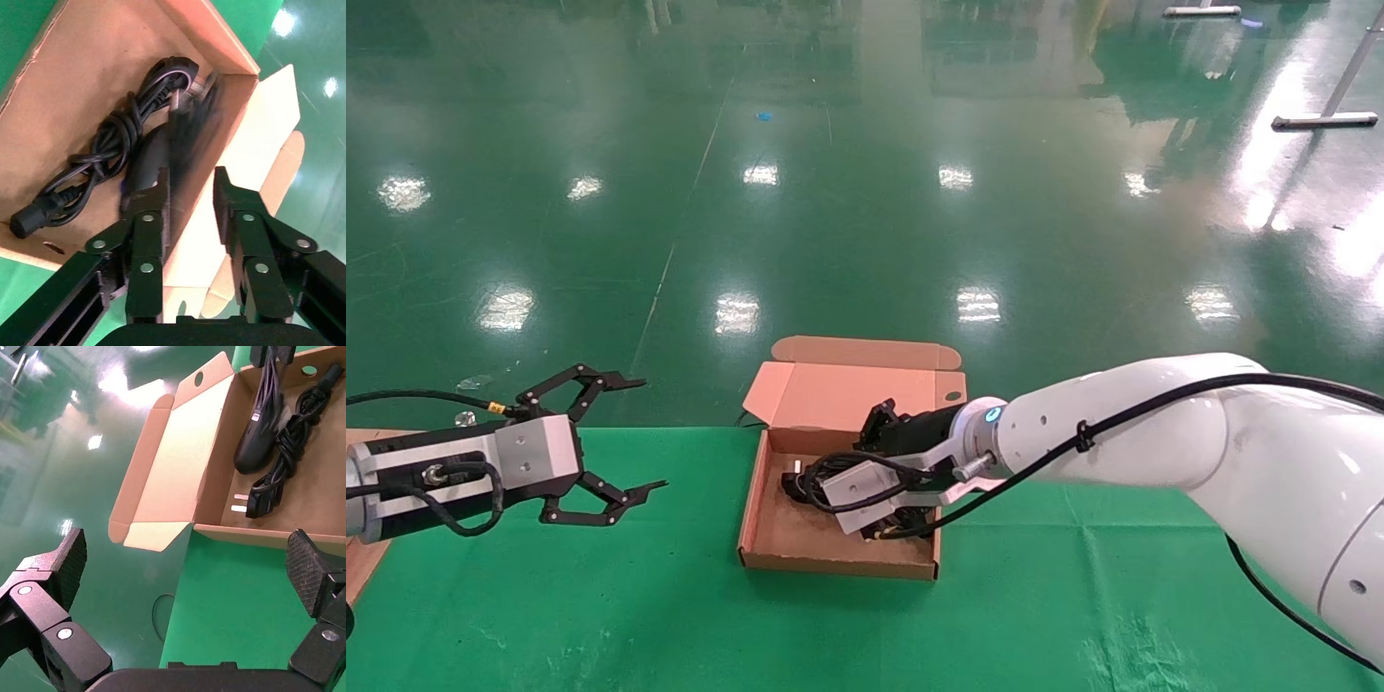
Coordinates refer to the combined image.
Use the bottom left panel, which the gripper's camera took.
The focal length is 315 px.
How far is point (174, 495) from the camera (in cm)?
45.8
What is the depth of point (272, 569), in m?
0.358
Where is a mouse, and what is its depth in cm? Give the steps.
Position in the image: (255, 449)
Edges: (249, 473), (276, 369)
Apparent size = sqrt((276 - 249)^2 + (473 - 369)^2) = 107 px
Real size: about 12.2 cm
Depth = focal length * real size / apparent size = 315 * 12.2 / 107 = 35.9 cm
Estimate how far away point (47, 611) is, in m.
0.097
